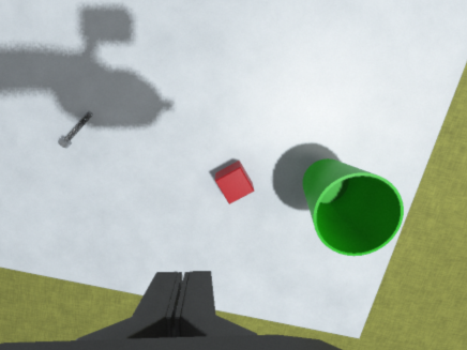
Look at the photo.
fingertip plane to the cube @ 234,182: 29 cm
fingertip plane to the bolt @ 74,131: 31 cm
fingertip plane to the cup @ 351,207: 29 cm
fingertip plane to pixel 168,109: 31 cm
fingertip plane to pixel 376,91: 31 cm
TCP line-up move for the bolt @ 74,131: left 17 cm; up 4 cm
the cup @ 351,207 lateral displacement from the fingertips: right 18 cm
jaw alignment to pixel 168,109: left 5 cm; up 7 cm
